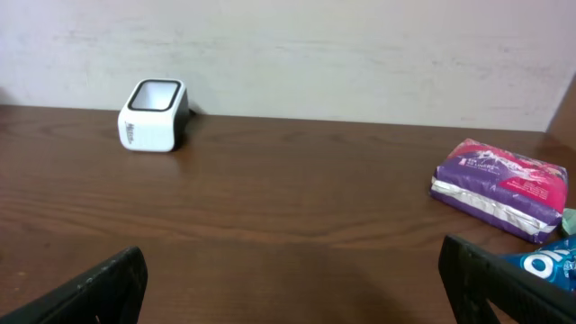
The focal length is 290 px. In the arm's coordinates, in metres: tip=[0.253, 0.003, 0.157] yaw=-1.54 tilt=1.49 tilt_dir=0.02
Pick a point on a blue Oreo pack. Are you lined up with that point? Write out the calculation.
Blue Oreo pack: pixel (551, 262)
Spot straight below the gripper: below the image
Offset right in the image ≈ 0.251 m
Offset up in the image ≈ 0.124 m
Image right, in the arm's axes = (cos(yaw), sin(yaw)) = (cos(-1.54), sin(-1.54)) = (0.031, -1.000)
Image up, in the arm's axes = (-sin(yaw), cos(yaw)) = (1.000, 0.031)
Move = offset right × image right + offset up × image up = 0.251 × (0.031, -1.000) + 0.124 × (1.000, 0.031) = (0.132, -0.247) m
New position = tip + move = (0.253, 0.003) + (0.132, -0.247) = (0.385, -0.244) m
Length of the move = √(0.132² + (-0.247)²) = 0.280 m
Lined up (within 0.02 m)? 0.280 ≥ 0.02, so no
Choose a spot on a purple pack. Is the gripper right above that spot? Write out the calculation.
Purple pack: pixel (502, 185)
Spot straight below the gripper: below the image
Offset right in the image ≈ 0.258 m
Offset up in the image ≈ 0.217 m
Image right, in the arm's axes = (cos(yaw), sin(yaw)) = (cos(-1.54), sin(-1.54)) = (0.031, -1.000)
Image up, in the arm's axes = (-sin(yaw), cos(yaw)) = (1.000, 0.031)
Move = offset right × image right + offset up × image up = 0.258 × (0.031, -1.000) + 0.217 × (1.000, 0.031) = (0.225, -0.251) m
New position = tip + move = (0.253, 0.003) + (0.225, -0.251) = (0.478, -0.248) m
Length of the move = √(0.225² + (-0.251)²) = 0.337 m
Lined up (within 0.02 m)? 0.337 ≥ 0.02, so no
